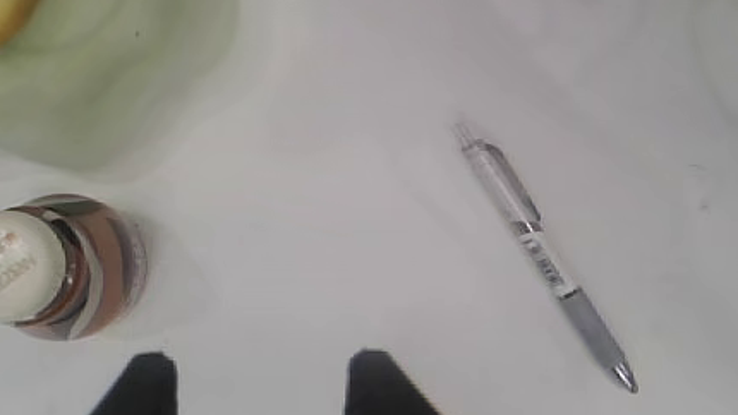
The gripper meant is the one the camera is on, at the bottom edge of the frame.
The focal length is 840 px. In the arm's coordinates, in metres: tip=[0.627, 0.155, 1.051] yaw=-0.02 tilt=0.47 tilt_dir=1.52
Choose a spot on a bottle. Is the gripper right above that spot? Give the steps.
Bottle: pixel (50, 266)
Where the gripper would land: (242, 316)
Error right in the picture ≈ -0.057 m
Error up in the picture ≈ 0.021 m
Picture right, in the arm's axes = (cos(yaw), sin(yaw)) = (cos(-0.02), sin(-0.02)) = (1.000, -0.020)
Picture up, in the arm's axes = (-sin(yaw), cos(yaw)) = (0.020, 1.000)
Move = error right × picture right + error up × picture up = -0.057 × (1.000, -0.020) + 0.021 × (0.020, 1.000) = (-0.057, 0.022) m
Goal = tip + move = (0.627, 0.155) + (-0.057, 0.022) = (0.570, 0.177) m
Length of the move = √((-0.057)² + 0.022²) = 0.061 m
Lined up (within 0.02 m)? 0.061 ≥ 0.02, so no
